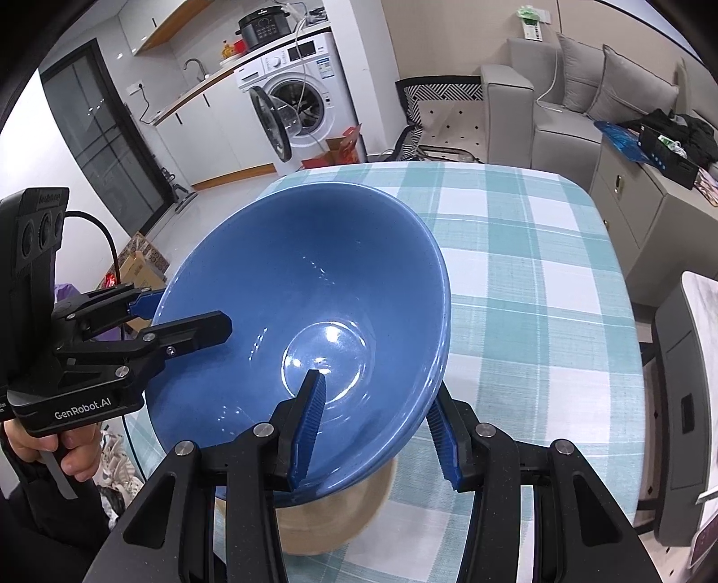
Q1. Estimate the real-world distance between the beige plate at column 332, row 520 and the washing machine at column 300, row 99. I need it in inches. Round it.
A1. Roughly 59 inches.

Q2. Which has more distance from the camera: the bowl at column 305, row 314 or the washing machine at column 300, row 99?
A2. The washing machine.

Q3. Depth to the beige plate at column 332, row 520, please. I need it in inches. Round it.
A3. Roughly 7 inches.

